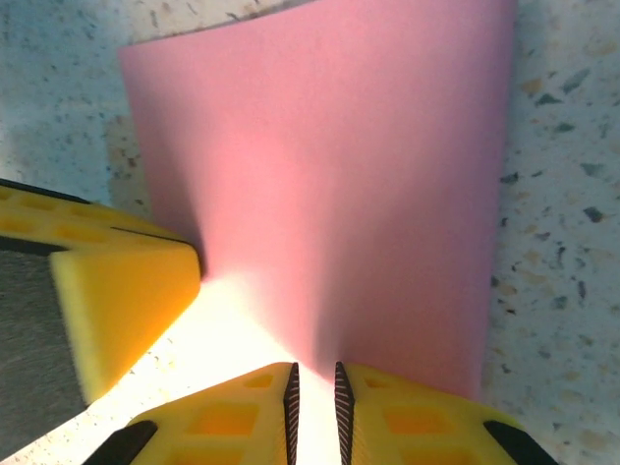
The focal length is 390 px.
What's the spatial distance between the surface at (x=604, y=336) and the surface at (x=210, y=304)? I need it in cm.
Looks like 9.4 centimetres.

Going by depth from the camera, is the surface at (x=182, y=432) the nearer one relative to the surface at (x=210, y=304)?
Yep

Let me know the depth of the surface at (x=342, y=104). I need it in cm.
Depth: 7.6 centimetres.

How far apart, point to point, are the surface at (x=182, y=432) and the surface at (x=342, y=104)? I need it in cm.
Roughly 6.5 centimetres in a straight line.

